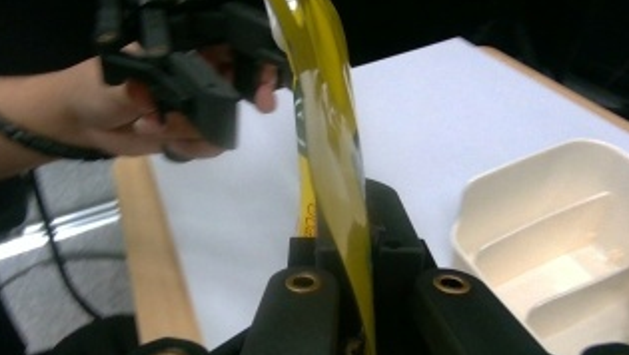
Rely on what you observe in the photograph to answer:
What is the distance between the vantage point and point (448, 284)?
0.240ft

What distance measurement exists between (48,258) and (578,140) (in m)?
1.42

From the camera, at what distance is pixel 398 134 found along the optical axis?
51.6 centimetres

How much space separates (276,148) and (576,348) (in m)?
0.35

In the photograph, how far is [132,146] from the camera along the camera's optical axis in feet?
0.97

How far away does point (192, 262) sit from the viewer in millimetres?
392

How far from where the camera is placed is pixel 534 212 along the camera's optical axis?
36.2cm

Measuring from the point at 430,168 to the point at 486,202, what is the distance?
13.6 centimetres

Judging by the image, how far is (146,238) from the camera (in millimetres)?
426

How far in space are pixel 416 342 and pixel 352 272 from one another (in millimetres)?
16

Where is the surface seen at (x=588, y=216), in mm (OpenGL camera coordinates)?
(214, -31, -340)

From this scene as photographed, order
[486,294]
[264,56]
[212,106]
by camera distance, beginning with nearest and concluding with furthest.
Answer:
[486,294]
[212,106]
[264,56]

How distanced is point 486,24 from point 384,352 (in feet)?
5.58

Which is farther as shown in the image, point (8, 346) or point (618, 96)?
point (618, 96)

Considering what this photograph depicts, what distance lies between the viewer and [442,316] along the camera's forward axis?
64 mm

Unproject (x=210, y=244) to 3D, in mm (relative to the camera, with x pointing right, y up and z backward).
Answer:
(-98, -63, -406)

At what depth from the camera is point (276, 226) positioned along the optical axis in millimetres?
419

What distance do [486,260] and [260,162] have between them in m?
0.27

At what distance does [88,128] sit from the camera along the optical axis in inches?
11.51

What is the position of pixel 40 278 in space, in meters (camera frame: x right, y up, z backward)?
(-0.802, -0.296, -1.243)

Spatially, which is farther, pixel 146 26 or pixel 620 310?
pixel 620 310

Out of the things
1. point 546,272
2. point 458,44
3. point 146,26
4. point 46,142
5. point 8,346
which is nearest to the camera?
point 146,26
